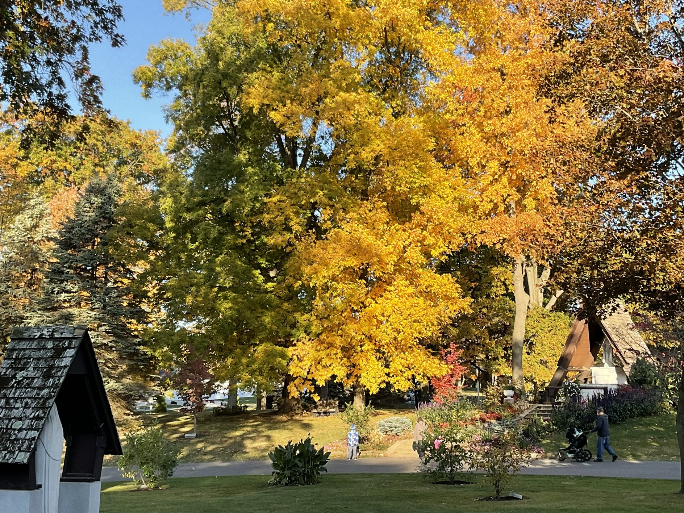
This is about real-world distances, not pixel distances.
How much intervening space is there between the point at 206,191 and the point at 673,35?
62.0 ft

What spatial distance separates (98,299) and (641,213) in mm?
25764

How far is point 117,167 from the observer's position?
51.2 metres

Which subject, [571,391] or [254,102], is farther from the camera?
[571,391]

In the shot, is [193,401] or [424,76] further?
[193,401]

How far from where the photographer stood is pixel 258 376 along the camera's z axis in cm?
2826

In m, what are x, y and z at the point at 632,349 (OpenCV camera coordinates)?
(15.31, 4.91, 38.62)

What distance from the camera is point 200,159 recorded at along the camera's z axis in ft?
97.2

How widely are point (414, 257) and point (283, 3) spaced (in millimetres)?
10576

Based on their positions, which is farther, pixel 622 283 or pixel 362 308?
pixel 362 308

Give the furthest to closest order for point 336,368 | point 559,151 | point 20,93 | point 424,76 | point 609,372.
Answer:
point 609,372, point 424,76, point 336,368, point 559,151, point 20,93

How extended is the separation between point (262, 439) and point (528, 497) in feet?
54.0

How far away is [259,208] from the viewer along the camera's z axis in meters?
29.6

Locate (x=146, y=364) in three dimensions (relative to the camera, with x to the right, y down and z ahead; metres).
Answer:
(-9.07, 5.02, 35.22)

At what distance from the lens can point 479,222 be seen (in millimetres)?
26977

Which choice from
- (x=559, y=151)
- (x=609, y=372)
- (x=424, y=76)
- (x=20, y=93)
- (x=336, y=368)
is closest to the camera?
(x=20, y=93)

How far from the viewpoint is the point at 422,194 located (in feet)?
88.9

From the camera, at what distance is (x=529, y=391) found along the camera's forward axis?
135 ft

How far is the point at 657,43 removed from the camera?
1530 cm

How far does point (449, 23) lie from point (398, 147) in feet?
26.3

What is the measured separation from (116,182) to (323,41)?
13263 mm

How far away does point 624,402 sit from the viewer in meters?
31.2

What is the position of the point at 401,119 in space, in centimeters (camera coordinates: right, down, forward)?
(216, -494, 2639)
